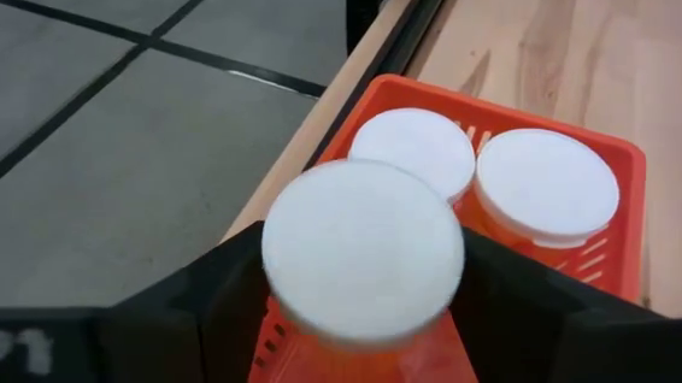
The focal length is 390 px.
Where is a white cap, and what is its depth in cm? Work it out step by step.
Pixel: (410, 137)
Edges: (365, 123), (473, 171)
Size in the image = √((473 − 365)² + (171 − 123)²) = 118 px
True size ≈ 4.2 cm
Depth = focal length × true size / size in the image = 390 × 4.2 / 118 = 13.9 cm
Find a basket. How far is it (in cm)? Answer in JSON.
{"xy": [603, 263], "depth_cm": 12.9}
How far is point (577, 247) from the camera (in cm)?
12.8
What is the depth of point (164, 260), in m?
1.090
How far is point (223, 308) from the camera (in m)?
0.070
